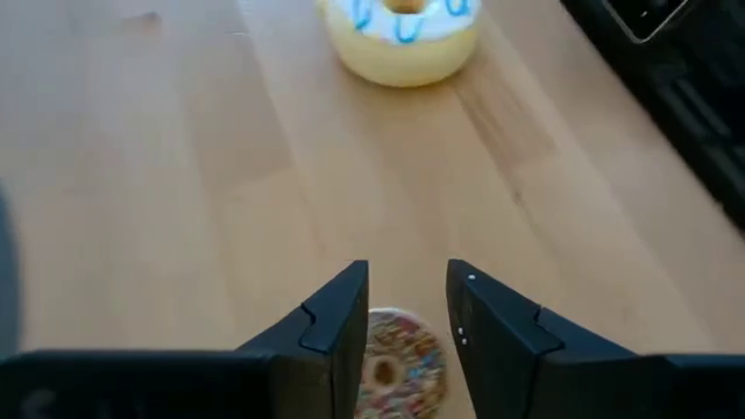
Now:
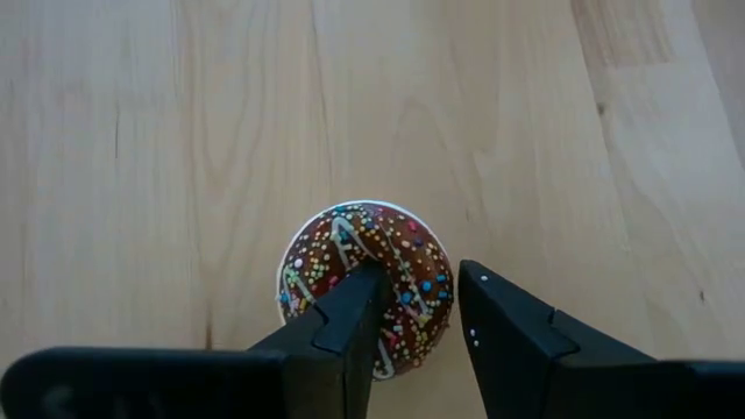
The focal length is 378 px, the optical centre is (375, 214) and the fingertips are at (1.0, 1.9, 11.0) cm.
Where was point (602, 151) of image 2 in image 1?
[527, 230]
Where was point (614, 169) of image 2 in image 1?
[539, 240]
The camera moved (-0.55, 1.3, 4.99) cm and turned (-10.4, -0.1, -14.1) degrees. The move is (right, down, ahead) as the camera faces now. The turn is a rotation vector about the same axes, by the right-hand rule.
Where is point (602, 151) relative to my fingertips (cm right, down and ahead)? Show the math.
Same point in image 1: (527, 230)
Lens distortion: small
Corrected for the turn = (527, 230) rotated by (10.4, 0.1, 14.1) degrees = (528, 199)
Shift in x = 528 - 602 = -74 px
Pixels from centre = 528 - 375 = 153 px
Depth = (focal length * move right - pixels from centre * move ahead) / shift = (378 * (-0.55) - 153 * 4.99) / (-74) = (-207.9 - 763.47) / (-74) = -971.37 / (-74) = 13.1 cm
Right of the camera = (x - centre x) * depth / focal length = (602 - 375) * 13.1 / 378 = 7.9 cm
Down from the camera = (y - centre y) * depth / focal length = (151 - 214) * 13.1 / 378 = -2.2 cm
Offset = (right, down, depth) - fingertips = (7.9, -2.2, 13.1) - (1.0, 1.9, 11.0) = (6.9, -4.1, 2.1) cm
Between the fingers? no
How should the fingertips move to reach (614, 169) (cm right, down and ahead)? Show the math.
Same point in image 1: (539, 240)
Lens distortion: small
Corrected for the turn = (539, 240) rotated by (10.4, 0.1, 14.1) degrees = (536, 211)
Shift in x = 536 - 614 = -78 px
Pixels from centre = 536 - 375 = 161 px
Depth = (focal length * move right - pixels from centre * move ahead) / shift = (378 * (-0.55) - 161 * 4.99) / (-78) = (-207.9 - 803.39) / (-78) = -1011.29 / (-78) = 13.0 cm
Right of the camera = (x - centre x) * depth / focal length = (614 - 375) * 13.0 / 378 = 8.2 cm
Down from the camera = (y - centre y) * depth / focal length = (169 - 214) * 13.0 / 378 = -1.5 cm
Offset = (right, down, depth) - fingertips = (8.2, -1.5, 13.0) - (1.0, 1.9, 11.0) = (7.2, -3.4, 2.0) cm
Between the fingers? no
